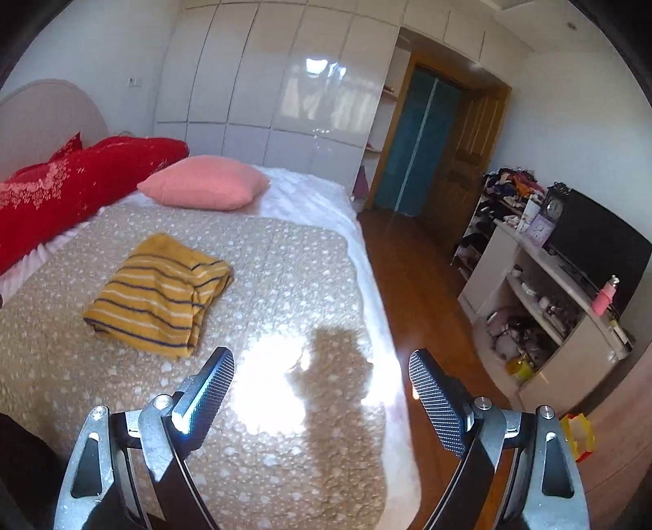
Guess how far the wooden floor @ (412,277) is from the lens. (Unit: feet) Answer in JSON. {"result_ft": 6.1}
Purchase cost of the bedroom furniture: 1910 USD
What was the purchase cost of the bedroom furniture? 1910 USD
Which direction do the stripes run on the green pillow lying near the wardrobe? The pillow is plain pink, without stripes.
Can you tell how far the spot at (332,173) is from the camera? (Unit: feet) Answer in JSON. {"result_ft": 7.0}
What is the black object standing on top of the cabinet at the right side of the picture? It is a flat-screen television or monitor.
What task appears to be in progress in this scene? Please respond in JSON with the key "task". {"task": "folding or tidying a striped cloth item on a bed"}
